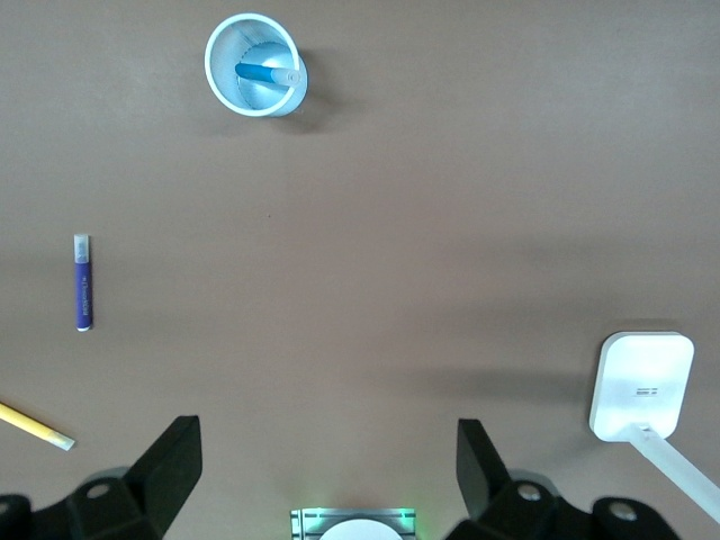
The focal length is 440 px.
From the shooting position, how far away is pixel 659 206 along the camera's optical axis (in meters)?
0.538

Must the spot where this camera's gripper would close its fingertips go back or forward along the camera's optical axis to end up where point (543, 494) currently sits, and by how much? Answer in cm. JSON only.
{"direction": "back", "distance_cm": 6.1}

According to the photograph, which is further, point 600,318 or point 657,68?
point 600,318

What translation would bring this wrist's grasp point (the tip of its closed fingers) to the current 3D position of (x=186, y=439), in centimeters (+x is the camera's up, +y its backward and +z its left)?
(0.7, 2.7, 4.5)

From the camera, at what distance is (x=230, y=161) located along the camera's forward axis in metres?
0.526

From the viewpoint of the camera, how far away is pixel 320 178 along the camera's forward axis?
0.531m

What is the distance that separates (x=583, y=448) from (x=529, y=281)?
281mm

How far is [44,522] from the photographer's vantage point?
10.2cm

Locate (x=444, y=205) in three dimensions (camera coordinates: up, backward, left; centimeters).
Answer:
(8.2, -54.0, -10.2)

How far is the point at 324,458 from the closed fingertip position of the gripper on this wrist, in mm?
530

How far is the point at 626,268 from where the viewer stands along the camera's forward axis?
0.561 metres

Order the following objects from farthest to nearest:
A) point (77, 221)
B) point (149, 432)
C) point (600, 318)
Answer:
point (149, 432)
point (600, 318)
point (77, 221)

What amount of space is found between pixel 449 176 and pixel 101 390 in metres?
0.563

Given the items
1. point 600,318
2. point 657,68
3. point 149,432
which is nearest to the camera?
point 657,68

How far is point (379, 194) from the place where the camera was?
536 millimetres

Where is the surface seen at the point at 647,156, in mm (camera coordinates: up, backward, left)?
(139, -521, -344)

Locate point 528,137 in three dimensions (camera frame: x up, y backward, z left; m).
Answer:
(0.159, -0.516, -0.197)

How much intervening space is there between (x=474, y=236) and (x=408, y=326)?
0.146 meters

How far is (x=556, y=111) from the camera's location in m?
0.507

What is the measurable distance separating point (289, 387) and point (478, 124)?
42.5cm

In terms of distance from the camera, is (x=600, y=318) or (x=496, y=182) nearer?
(x=496, y=182)

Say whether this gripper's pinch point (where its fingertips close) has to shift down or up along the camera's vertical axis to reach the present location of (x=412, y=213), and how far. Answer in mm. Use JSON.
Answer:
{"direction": "up", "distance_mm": 133}

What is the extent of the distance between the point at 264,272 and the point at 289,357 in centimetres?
12.4

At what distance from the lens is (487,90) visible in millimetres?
501

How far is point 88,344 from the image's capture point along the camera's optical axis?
594 mm

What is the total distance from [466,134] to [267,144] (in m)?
0.238

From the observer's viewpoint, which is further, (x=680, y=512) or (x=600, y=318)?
(x=680, y=512)
